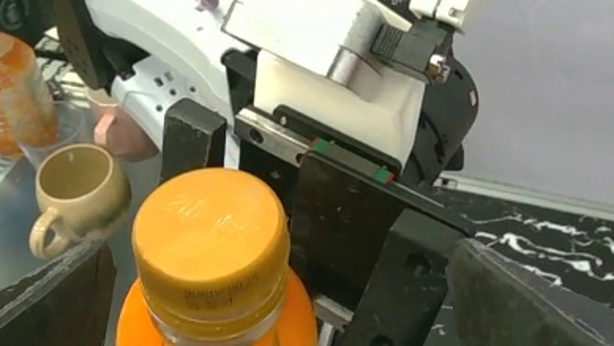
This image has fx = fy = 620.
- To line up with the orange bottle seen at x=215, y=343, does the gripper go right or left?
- left
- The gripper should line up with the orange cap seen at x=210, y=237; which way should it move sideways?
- left
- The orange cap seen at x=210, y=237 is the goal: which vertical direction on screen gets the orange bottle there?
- up
